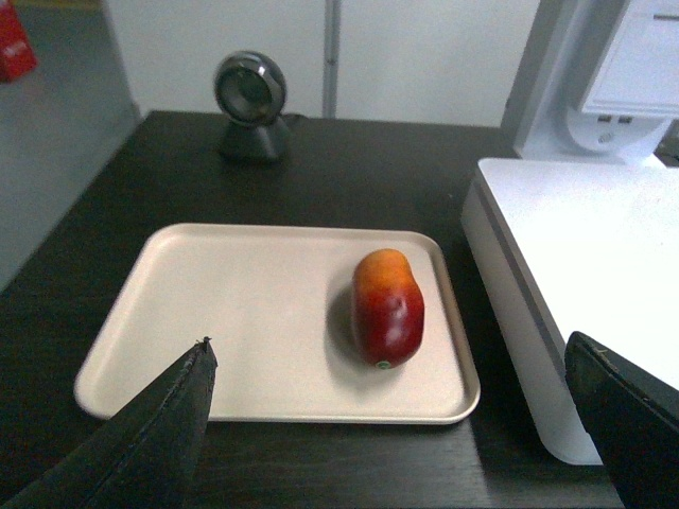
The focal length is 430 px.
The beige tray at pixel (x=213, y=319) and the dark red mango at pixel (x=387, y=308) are 15.7 cm apart.
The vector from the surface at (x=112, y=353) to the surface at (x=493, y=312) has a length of 31.9 cm.
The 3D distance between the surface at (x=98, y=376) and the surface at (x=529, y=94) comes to 51.7 cm.
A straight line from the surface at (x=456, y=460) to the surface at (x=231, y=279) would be 25.2 cm long.
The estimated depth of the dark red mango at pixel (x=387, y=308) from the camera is 31.9 cm.
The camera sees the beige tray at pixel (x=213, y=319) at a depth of 37.1 cm.
